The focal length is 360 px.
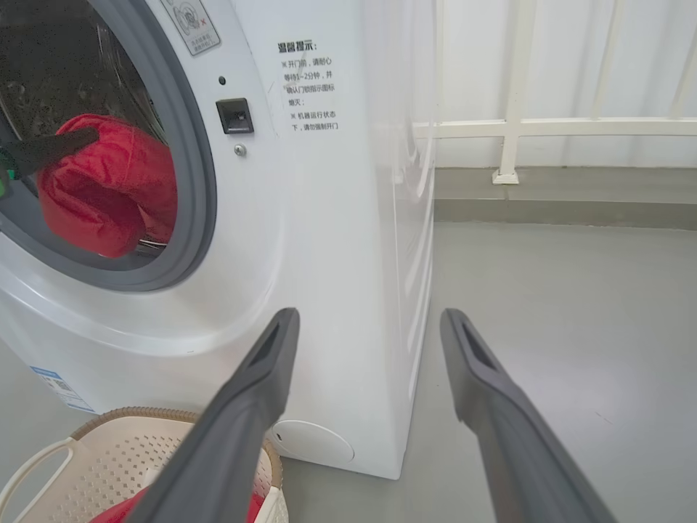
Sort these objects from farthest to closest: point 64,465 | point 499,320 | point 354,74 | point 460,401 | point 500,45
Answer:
point 500,45
point 499,320
point 64,465
point 354,74
point 460,401

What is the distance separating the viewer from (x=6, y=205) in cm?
38.8

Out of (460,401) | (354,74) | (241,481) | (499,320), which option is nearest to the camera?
(241,481)

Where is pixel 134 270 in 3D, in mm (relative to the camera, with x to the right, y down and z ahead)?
(-223, 10, 373)

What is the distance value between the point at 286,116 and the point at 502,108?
1.037 m

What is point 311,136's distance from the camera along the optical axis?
224 millimetres

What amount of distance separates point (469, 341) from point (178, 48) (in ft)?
0.841

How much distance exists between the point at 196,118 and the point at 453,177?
1.045 meters

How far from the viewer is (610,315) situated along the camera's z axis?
69.3 cm

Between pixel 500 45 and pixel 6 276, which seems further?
pixel 500 45

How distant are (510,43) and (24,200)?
43.94 inches

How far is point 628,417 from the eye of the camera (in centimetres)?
50.5

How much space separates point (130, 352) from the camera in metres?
0.429

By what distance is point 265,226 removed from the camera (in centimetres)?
29.2

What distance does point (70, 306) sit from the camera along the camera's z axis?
44.3cm

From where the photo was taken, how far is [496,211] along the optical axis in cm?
103.7

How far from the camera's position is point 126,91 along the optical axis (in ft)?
2.198

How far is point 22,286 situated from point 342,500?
1.623 feet

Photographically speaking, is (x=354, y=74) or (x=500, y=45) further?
(x=500, y=45)

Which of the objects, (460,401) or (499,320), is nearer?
(460,401)

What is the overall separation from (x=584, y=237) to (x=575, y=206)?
95mm

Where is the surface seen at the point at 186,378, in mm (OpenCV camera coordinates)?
(-197, 142, 425)

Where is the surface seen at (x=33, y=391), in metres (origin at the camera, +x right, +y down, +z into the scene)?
(-0.653, 0.267, 0.708)
